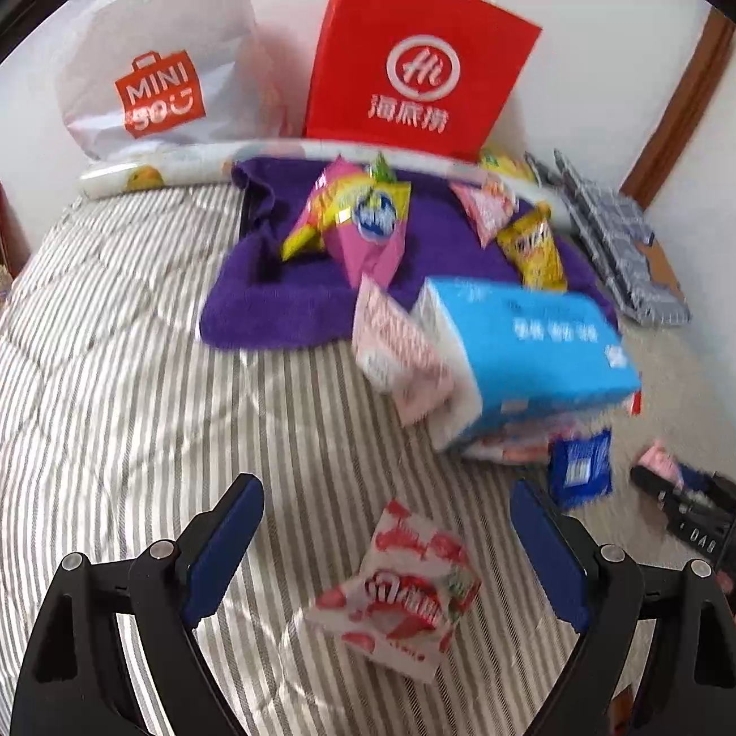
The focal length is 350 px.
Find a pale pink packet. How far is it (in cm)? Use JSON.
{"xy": [396, 351], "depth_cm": 17.7}
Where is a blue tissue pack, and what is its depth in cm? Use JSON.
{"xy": [533, 351], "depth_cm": 17.7}
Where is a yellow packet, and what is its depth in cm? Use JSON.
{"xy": [533, 249], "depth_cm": 28.4}
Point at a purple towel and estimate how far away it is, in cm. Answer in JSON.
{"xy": [278, 299], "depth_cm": 18.2}
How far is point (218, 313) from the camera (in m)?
0.179
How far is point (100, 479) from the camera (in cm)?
13.3
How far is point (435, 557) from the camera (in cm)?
14.7
